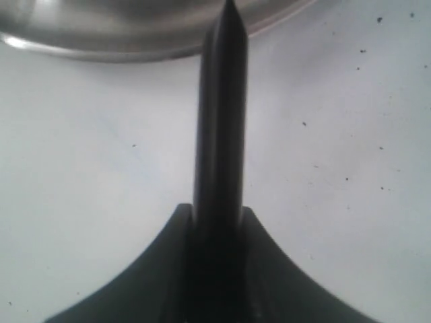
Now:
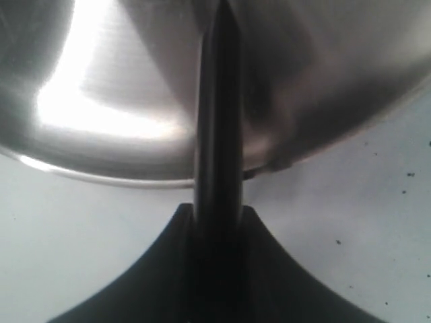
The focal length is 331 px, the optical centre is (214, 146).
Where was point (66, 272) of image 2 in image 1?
[46, 187]
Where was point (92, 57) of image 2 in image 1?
out of view
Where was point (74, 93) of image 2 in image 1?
out of view
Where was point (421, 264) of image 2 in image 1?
[367, 140]
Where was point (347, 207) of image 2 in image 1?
[305, 93]
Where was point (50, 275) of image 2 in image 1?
[29, 193]
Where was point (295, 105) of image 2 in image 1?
out of view
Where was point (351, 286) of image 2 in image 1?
[312, 169]
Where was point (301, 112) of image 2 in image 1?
out of view
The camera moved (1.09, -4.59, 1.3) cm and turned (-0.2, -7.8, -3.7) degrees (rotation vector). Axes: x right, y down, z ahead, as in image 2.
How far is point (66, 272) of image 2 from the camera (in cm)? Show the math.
Same point in image 1: (46, 187)
Lens distortion: small
With the camera's turn undone = (46, 187) rotated by (0.2, 7.8, 3.7) degrees = (97, 175)
Shift in y = 175 - 272 = -97 px
Pixels from centre = 175 - 146 = 29 px
Depth = (focal length * move down - pixels from centre * move ahead) / shift = (331 * (-4.59) - 29 * 1.3) / (-97) = (-1519.29 - 37.7) / (-97) = -1556.99 / (-97) = 16.1 cm
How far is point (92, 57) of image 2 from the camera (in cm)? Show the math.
Same point in image 1: out of view, so can't triangulate
Depth ~ 11.7 cm
